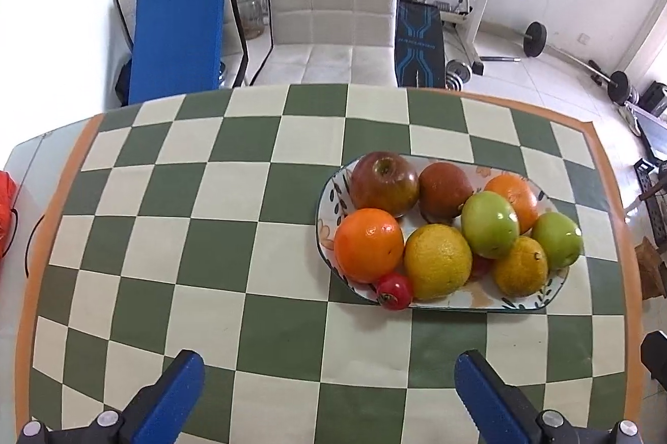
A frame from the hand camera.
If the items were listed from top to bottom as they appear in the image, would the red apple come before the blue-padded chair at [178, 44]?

no

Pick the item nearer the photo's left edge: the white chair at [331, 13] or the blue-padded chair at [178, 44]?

the blue-padded chair

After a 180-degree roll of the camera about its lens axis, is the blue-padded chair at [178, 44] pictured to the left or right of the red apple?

right

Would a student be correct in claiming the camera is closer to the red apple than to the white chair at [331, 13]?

yes

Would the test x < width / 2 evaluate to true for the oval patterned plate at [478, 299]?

no

